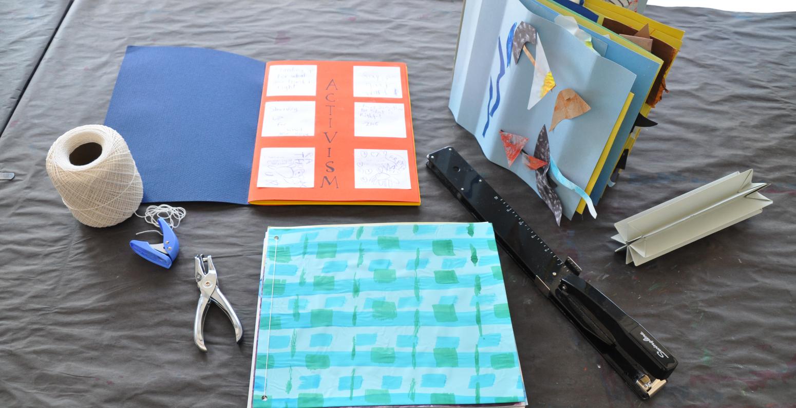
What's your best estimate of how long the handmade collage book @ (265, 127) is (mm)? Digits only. 425
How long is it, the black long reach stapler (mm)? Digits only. 373
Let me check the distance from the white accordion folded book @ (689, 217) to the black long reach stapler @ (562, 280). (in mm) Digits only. 195
